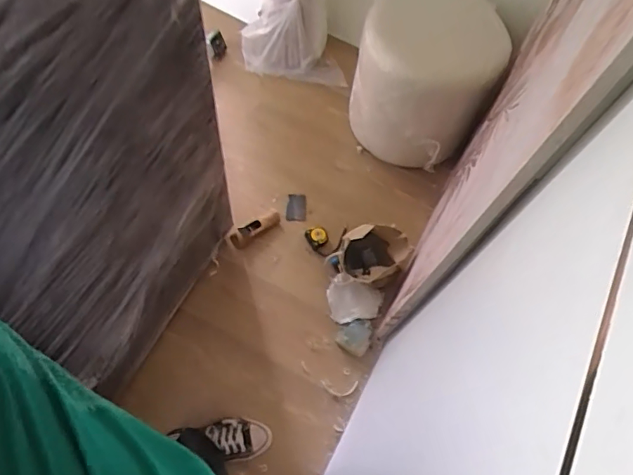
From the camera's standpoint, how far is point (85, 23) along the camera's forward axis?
60.6 cm

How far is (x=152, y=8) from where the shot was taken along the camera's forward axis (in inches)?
27.69

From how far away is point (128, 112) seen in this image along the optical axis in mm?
706

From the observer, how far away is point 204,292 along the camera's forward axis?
148.9cm

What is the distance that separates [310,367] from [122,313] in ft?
1.930

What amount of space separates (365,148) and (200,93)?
906mm

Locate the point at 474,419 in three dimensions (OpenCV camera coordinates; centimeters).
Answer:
(28.5, 32.8, 87.9)

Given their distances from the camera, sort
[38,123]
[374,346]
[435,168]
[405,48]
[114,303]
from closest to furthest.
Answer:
[38,123] < [114,303] < [405,48] < [374,346] < [435,168]

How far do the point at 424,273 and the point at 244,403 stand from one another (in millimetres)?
688

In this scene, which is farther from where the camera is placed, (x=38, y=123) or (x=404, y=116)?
(x=404, y=116)

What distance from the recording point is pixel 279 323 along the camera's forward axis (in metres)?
1.492

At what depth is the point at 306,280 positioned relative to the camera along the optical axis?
1.540m

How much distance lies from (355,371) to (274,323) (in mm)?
283

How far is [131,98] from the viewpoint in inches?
27.35

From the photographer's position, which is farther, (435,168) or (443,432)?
(435,168)

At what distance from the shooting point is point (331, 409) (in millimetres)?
1385

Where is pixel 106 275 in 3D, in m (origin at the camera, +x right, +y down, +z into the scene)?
(-0.409, 0.075, 0.948)

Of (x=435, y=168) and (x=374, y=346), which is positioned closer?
(x=374, y=346)

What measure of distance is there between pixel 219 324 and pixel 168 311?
191 mm

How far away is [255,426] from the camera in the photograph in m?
1.324

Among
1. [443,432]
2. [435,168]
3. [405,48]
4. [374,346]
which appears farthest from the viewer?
[435,168]

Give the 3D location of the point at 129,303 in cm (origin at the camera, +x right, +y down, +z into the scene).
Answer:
(-42.1, 14.8, 109.6)

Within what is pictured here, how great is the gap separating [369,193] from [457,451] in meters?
1.048
